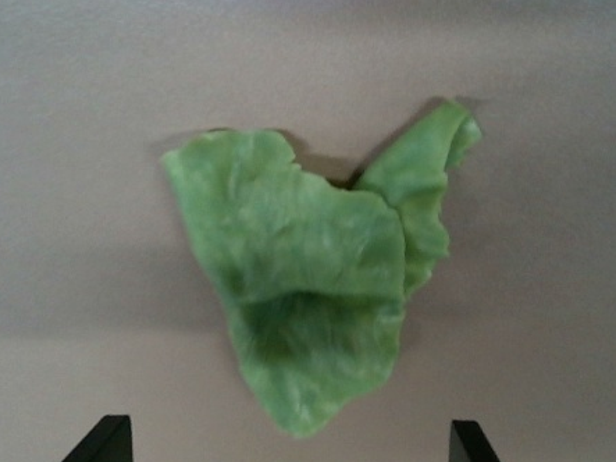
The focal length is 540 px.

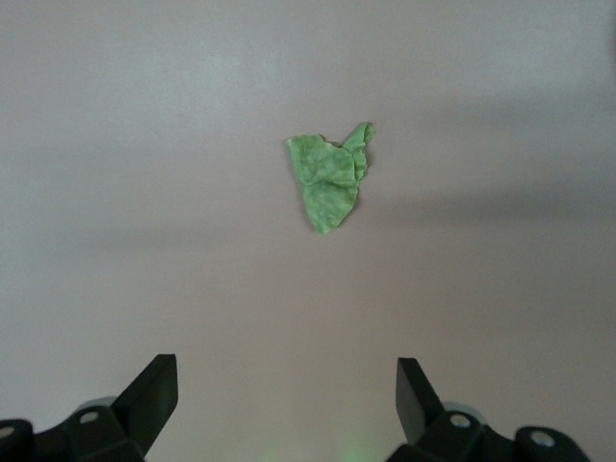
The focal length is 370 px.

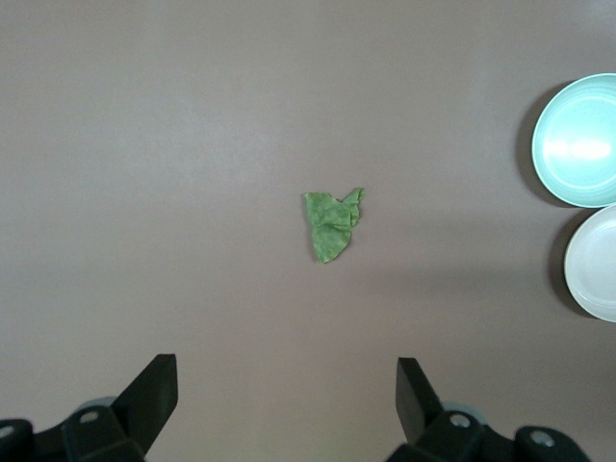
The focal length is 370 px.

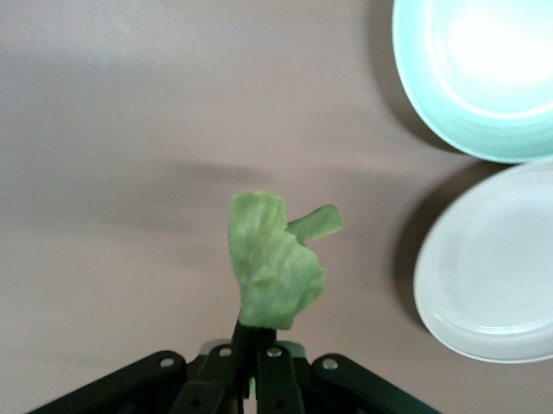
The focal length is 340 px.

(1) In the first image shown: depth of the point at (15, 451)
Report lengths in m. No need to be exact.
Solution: 0.25 metres
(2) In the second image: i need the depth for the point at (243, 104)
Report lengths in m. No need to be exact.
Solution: 0.42 metres
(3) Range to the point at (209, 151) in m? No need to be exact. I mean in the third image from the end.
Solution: 0.45 metres
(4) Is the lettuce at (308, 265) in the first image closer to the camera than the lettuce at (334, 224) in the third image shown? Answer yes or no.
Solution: yes
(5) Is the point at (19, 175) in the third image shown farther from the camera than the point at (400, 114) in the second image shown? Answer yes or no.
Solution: yes
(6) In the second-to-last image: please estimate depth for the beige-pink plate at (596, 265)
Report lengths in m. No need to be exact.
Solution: 0.60 metres
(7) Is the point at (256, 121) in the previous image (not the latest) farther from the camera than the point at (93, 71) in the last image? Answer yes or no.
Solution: yes
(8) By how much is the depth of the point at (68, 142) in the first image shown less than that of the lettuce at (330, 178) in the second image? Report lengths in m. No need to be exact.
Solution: 0.25 metres
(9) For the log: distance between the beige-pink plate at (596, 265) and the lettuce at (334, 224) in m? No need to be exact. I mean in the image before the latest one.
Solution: 0.43 metres
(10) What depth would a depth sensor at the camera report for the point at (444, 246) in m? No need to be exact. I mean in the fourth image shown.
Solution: 0.29 metres
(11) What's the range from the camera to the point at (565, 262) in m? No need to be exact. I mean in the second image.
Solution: 0.45 metres
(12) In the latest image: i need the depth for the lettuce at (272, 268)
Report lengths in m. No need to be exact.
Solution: 0.14 metres
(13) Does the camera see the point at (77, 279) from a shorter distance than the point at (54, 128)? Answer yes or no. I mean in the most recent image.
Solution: no
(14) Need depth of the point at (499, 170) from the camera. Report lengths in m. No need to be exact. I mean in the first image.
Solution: 0.17 metres
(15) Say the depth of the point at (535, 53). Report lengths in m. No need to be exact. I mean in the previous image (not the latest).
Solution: 0.57 metres
